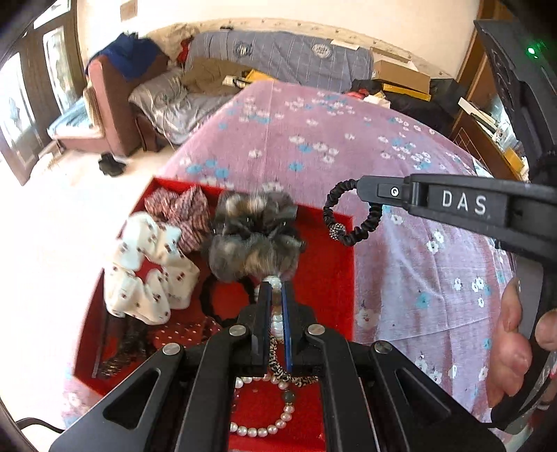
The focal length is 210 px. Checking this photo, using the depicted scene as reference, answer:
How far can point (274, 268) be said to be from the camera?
17.1 cm

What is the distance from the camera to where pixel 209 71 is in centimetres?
118.3

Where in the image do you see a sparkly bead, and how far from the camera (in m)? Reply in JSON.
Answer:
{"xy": [337, 232], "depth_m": 0.162}

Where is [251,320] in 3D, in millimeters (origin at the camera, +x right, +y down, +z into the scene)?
(-12, 39, 89)

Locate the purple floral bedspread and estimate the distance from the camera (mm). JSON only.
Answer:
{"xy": [348, 138], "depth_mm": 376}

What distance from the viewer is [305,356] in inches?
2.75

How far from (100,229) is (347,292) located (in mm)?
1478

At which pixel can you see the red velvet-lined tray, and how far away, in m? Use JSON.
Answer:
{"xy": [334, 278], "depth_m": 0.214}

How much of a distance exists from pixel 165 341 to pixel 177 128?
1350 mm

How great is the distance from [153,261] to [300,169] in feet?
0.774

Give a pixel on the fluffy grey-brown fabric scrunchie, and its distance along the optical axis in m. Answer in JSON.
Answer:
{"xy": [256, 236], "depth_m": 0.181}

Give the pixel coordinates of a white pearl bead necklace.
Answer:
[276, 314]

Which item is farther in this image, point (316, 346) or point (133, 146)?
point (133, 146)

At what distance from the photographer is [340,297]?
200 millimetres

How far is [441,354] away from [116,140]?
2.002m

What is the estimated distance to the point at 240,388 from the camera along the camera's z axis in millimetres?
146

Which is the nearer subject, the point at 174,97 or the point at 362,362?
the point at 362,362

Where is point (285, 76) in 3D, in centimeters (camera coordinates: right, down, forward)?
(5.7, -108.6, 120.4)

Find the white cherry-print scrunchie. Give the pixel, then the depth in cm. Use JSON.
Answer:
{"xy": [146, 271], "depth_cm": 15.7}

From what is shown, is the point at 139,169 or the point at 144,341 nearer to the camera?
the point at 144,341

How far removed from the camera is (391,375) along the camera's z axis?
0.168ft

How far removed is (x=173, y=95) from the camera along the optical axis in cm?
113.8

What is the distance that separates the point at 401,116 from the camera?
495mm
